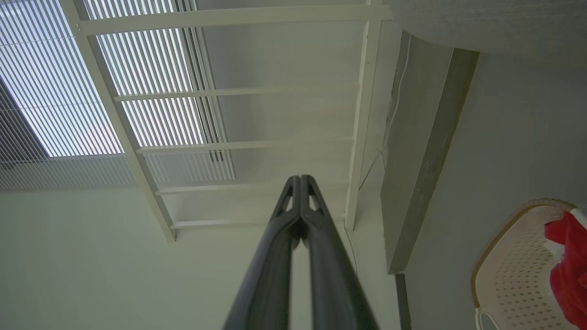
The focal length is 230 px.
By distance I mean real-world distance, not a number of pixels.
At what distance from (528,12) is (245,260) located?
1071mm

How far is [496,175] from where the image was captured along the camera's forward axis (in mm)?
509

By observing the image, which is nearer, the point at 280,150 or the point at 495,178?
the point at 495,178

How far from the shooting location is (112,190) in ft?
3.524

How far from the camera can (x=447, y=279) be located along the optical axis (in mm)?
698

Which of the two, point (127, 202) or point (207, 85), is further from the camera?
point (127, 202)

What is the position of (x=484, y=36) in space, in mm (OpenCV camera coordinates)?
(173, -115, 197)

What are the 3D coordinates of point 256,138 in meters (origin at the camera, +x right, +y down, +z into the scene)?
(-0.175, -0.115, 1.056)

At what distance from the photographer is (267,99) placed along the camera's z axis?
96.2 centimetres

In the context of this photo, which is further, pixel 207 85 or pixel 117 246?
pixel 117 246

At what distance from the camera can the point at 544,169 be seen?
0.398 meters

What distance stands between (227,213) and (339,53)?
2.732 feet

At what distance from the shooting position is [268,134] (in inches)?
41.17

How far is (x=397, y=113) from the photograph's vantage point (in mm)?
852

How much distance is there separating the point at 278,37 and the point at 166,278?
3.644 ft

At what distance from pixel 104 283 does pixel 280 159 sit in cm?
96.8

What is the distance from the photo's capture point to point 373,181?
107.8cm

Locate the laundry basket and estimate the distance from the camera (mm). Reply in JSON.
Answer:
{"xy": [513, 261], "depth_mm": 388}
